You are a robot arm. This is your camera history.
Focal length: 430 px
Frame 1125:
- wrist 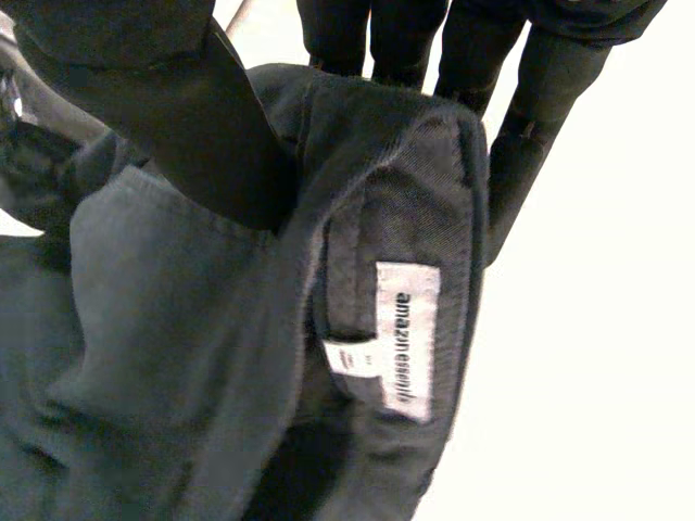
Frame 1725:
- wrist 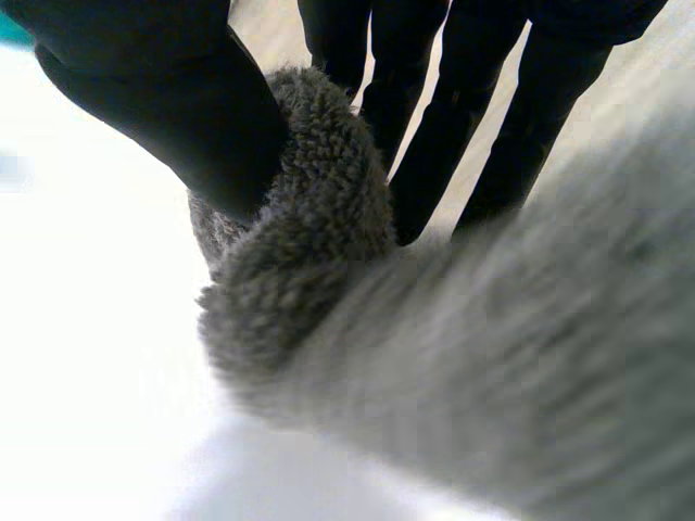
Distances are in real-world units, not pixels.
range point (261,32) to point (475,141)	486 millimetres
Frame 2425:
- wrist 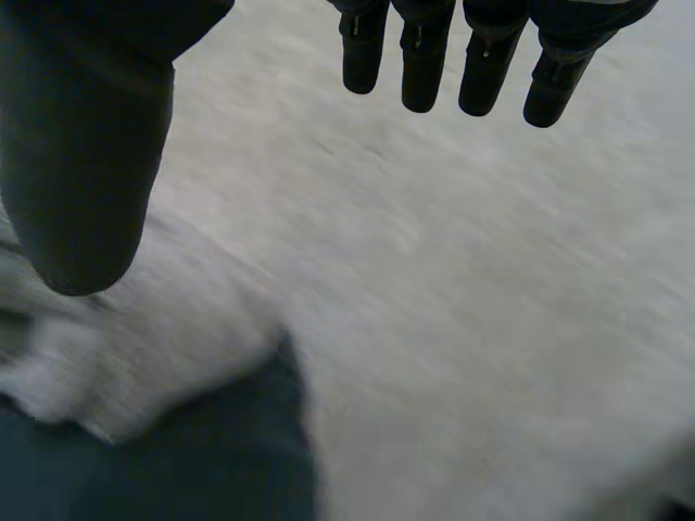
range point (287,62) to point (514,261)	459 millimetres
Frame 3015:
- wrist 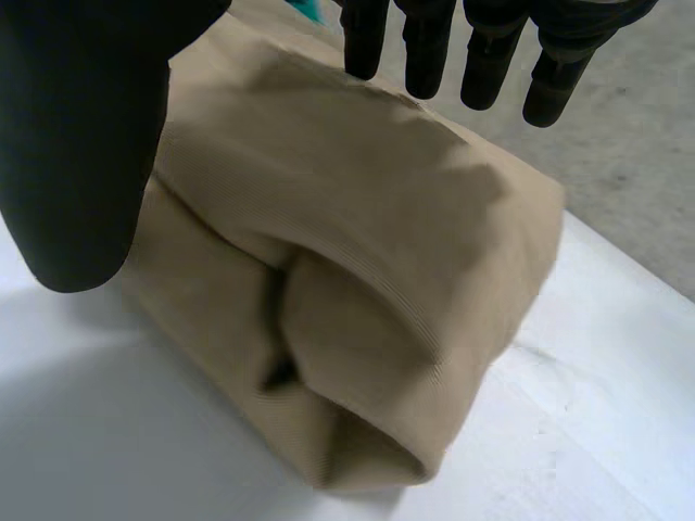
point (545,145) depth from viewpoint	644 millimetres
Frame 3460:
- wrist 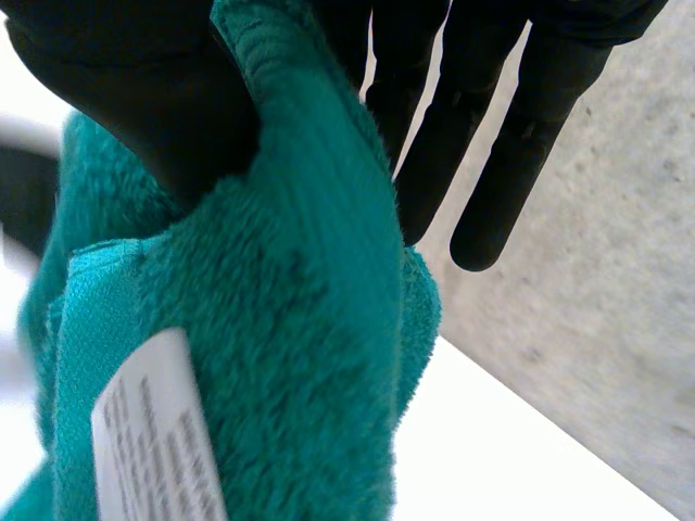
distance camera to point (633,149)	585 millimetres
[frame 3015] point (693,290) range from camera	575 millimetres
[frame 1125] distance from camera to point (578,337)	609 millimetres
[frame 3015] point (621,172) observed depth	596 millimetres
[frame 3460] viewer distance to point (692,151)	550 millimetres
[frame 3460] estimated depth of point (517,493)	491 millimetres
